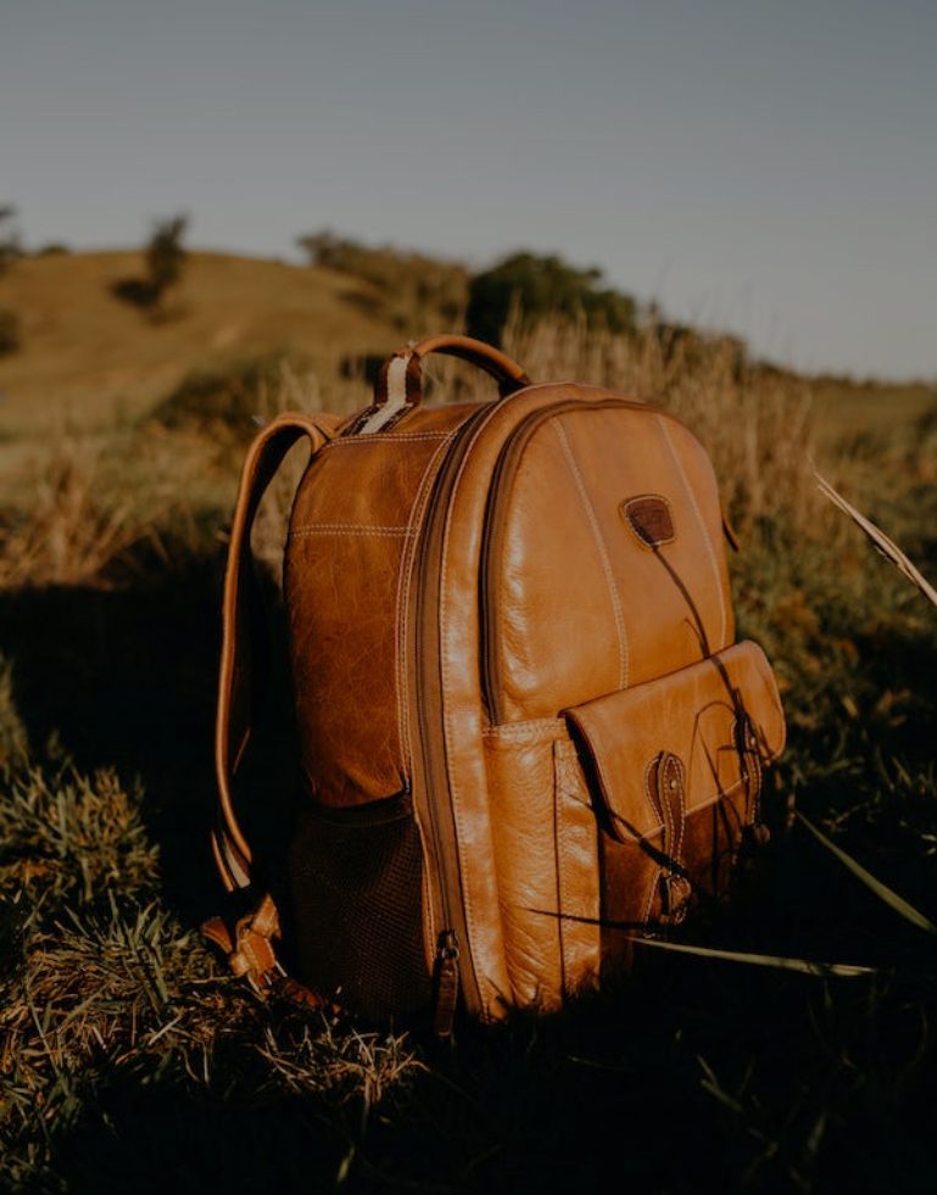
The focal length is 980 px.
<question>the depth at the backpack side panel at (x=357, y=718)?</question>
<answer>Roughly 61.5 cm.</answer>
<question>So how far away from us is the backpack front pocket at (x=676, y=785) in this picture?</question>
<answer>Roughly 63.7 cm.</answer>
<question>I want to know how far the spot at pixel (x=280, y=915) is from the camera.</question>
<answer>Roughly 69.8 cm.</answer>
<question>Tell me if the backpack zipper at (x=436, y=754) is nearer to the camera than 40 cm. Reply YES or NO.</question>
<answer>NO.</answer>
